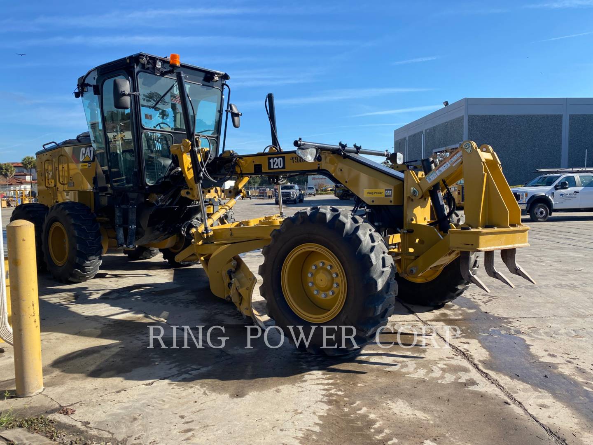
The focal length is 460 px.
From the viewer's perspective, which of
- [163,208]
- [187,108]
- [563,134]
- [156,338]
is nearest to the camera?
[156,338]

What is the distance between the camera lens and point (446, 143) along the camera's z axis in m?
33.6

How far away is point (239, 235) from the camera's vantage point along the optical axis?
5.55 meters

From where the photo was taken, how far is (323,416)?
10.5 ft

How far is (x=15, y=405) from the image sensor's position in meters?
3.39

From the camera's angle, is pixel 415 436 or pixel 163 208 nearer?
pixel 415 436

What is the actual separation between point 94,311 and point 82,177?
133 inches

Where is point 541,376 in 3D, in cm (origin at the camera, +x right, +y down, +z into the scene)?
(205, 129, 385)

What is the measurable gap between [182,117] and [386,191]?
3.96m

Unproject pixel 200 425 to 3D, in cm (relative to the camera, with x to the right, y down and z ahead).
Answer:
(-65, 137, 311)

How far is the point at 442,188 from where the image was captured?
5047mm

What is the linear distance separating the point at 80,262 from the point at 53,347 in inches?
110

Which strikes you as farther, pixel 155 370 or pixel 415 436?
pixel 155 370

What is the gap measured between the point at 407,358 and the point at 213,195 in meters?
4.30

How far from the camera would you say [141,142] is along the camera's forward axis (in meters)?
6.87

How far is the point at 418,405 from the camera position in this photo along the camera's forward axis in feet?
11.0

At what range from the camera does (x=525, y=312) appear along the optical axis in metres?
5.64

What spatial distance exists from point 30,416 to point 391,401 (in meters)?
2.57

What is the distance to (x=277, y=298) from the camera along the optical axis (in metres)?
4.43

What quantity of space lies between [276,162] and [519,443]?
3.73 m

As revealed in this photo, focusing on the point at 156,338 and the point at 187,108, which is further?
the point at 187,108

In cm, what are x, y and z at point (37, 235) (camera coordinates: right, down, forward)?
(-476, 25, 845)

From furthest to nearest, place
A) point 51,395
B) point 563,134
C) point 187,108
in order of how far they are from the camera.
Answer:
1. point 563,134
2. point 187,108
3. point 51,395
